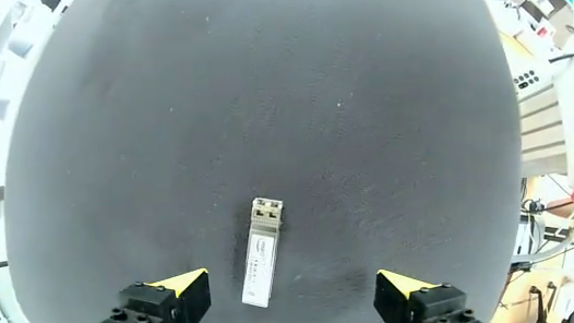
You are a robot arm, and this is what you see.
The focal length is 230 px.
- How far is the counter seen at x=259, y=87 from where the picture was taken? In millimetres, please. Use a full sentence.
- Looking through the camera, the counter seen at x=259, y=87 is about 122 mm away.
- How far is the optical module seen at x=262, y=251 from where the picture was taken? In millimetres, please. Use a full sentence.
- Looking through the camera, the optical module seen at x=262, y=251 is about 107 mm away.
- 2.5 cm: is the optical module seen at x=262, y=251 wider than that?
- no
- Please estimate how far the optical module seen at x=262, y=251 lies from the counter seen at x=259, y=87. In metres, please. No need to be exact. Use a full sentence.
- The distance of the optical module seen at x=262, y=251 from the counter seen at x=259, y=87 is about 0.09 m.
